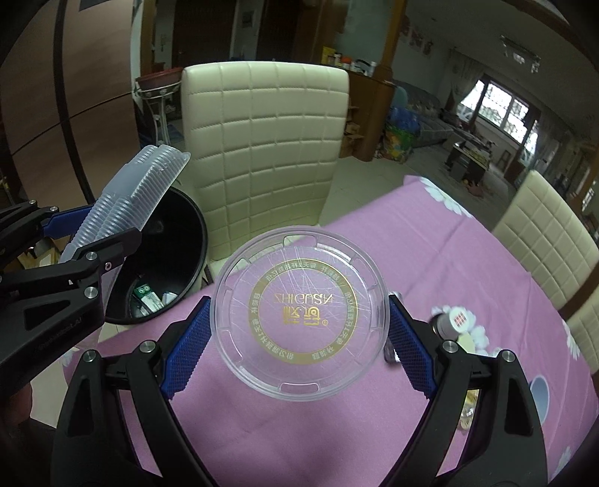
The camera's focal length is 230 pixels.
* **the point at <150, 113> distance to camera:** 1.25 m
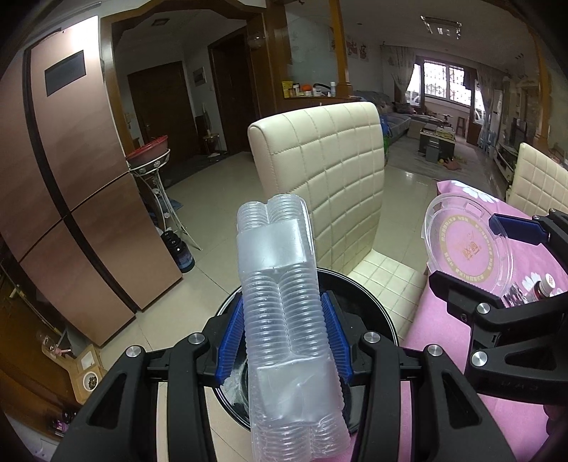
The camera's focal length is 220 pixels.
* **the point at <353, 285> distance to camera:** 0.27 m
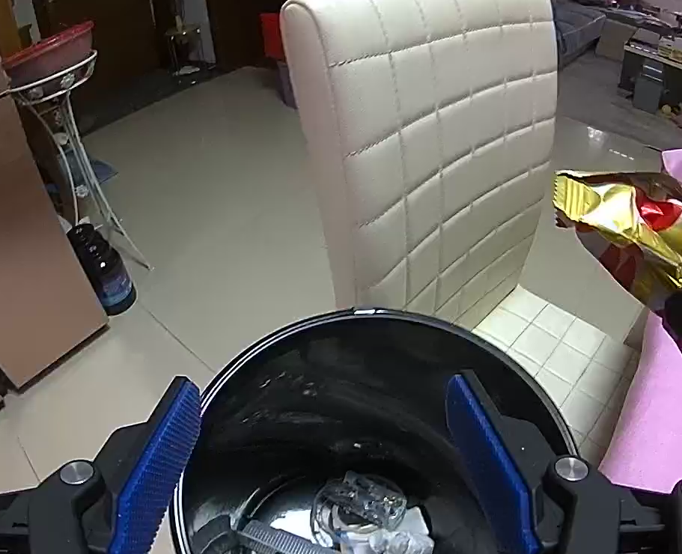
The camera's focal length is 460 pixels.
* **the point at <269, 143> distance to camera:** 2.26 m
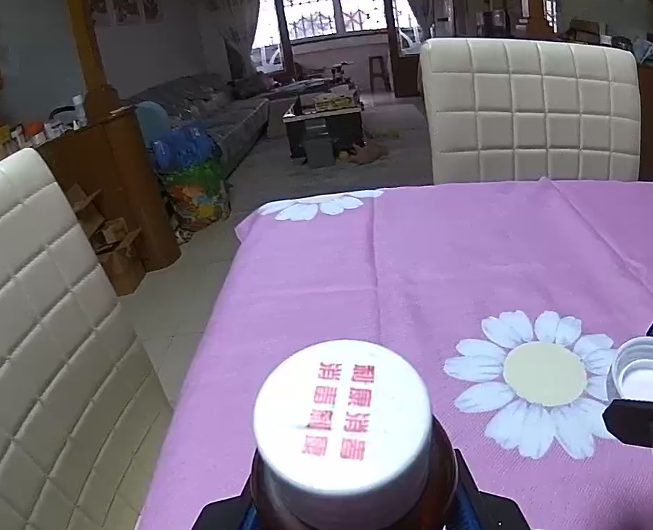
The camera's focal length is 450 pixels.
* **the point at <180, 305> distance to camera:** 1.92 m
